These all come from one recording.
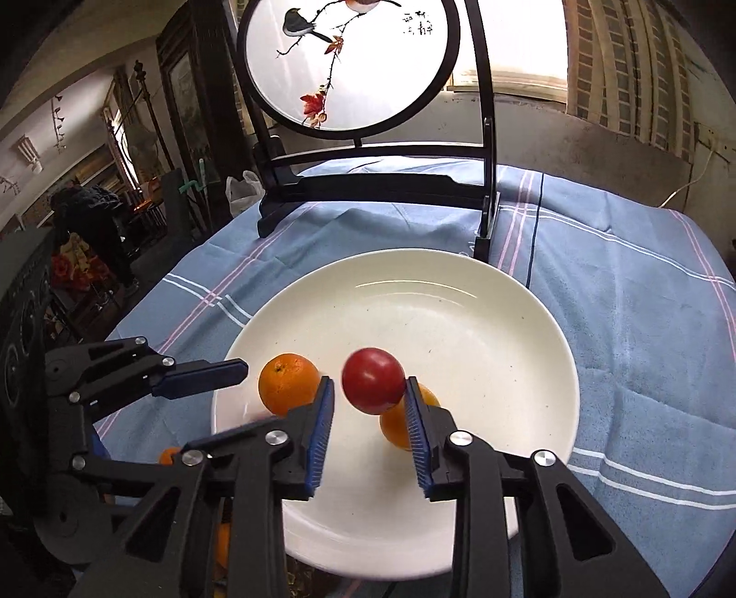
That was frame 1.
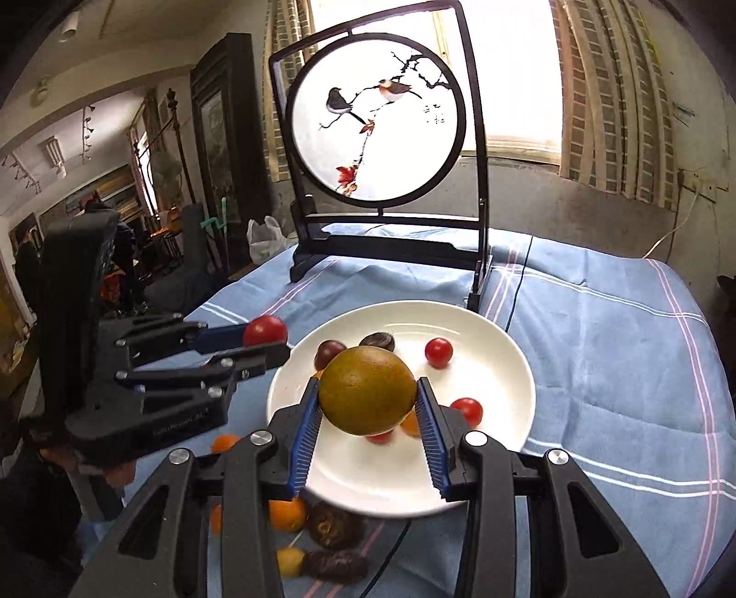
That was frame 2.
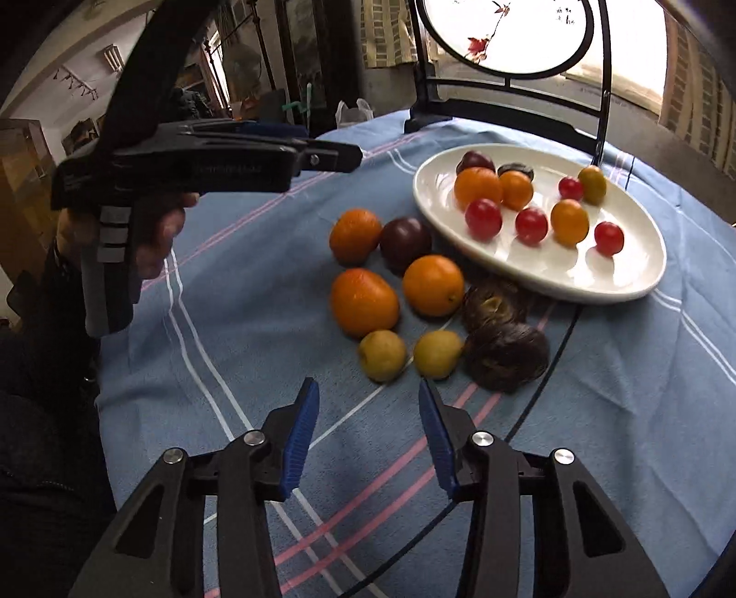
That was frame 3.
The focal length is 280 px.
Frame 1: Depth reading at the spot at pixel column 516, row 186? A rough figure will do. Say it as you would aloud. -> Thirty-eight centimetres.
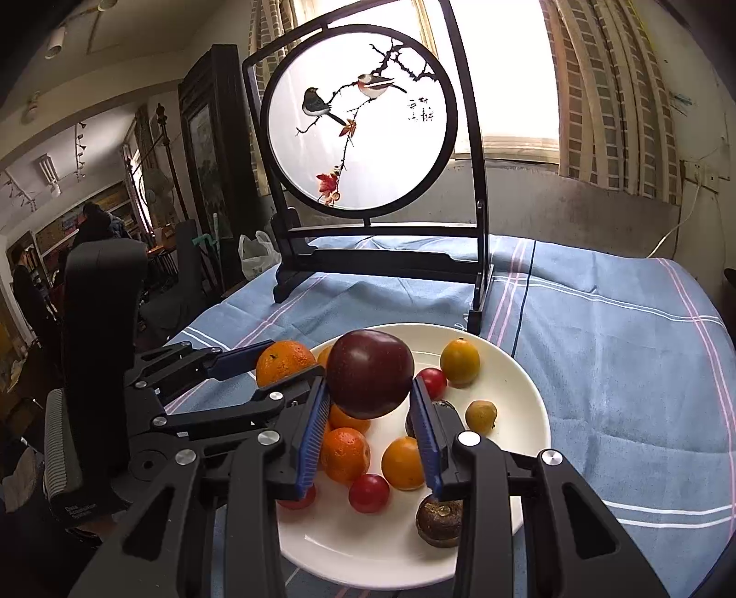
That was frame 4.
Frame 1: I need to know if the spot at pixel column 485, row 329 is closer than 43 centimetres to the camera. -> Yes.
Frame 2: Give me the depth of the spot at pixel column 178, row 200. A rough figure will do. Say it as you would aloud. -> One hundred ninety centimetres.
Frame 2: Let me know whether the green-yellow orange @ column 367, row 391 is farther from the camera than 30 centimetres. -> No.
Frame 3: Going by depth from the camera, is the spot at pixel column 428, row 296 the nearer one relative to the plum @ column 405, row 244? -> Yes.
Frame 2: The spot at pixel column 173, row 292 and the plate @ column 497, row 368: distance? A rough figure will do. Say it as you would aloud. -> Two hundred two centimetres.
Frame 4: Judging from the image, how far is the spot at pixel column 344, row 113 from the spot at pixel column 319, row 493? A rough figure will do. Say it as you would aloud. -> Forty-four centimetres.
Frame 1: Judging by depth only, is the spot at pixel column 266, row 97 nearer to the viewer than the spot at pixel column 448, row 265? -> No.
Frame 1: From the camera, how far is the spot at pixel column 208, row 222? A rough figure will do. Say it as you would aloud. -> One hundred fifty-nine centimetres.
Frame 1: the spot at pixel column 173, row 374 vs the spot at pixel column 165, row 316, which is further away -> The spot at pixel column 165, row 316.
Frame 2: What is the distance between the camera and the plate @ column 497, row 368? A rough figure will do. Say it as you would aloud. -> Twenty-seven centimetres.
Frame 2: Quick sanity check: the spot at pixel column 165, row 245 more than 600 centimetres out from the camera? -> No.
